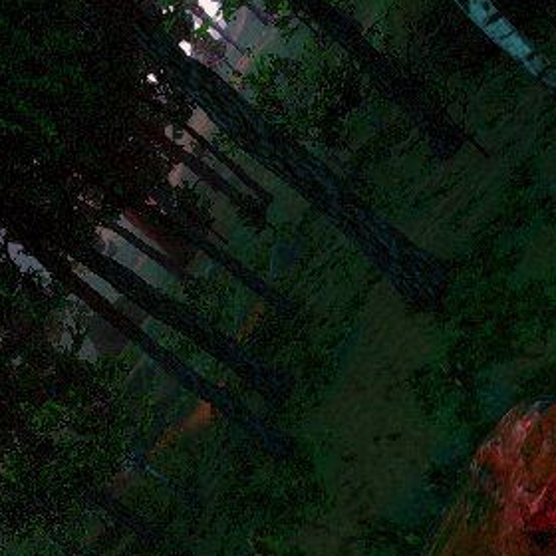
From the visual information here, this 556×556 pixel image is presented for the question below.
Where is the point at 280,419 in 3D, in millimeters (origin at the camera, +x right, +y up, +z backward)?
(106, -4998, -21878)

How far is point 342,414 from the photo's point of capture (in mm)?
18488

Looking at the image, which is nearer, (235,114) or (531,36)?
(235,114)

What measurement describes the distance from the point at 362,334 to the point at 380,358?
185cm

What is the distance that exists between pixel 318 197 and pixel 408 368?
5225 mm

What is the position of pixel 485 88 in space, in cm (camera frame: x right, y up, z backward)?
(856, 774, -2698)

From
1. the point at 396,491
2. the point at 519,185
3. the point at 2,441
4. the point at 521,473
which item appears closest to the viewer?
the point at 521,473

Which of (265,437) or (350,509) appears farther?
(265,437)

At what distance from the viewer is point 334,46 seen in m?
58.3

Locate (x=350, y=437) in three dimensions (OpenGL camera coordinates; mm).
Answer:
(2016, -4486, -17478)

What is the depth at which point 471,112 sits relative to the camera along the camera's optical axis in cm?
2702

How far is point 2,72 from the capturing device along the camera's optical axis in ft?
56.1

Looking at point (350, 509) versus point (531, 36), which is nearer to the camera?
point (350, 509)

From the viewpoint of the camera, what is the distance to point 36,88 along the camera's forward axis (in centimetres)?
1695

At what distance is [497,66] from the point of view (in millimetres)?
29504

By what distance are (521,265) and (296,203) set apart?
2561cm

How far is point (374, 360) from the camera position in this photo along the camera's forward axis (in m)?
18.8

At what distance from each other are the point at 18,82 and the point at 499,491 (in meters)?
15.5

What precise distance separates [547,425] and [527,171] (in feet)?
40.9

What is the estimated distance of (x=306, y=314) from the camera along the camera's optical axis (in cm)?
2547

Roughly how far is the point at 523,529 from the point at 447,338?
910 centimetres

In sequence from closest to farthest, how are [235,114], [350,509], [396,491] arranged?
1. [396,491]
2. [350,509]
3. [235,114]

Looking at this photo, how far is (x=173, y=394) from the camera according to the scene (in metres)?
39.3
